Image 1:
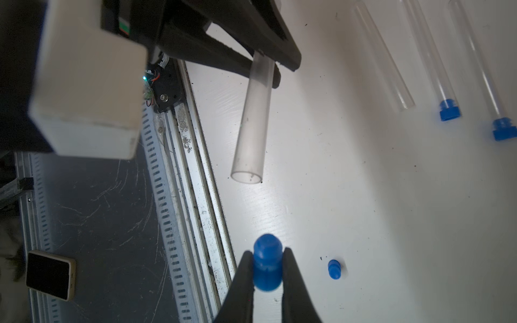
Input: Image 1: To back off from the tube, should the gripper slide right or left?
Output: Left.
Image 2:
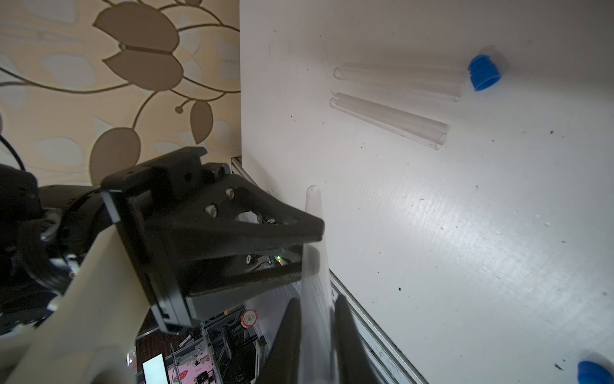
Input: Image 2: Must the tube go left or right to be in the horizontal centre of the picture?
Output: Left.
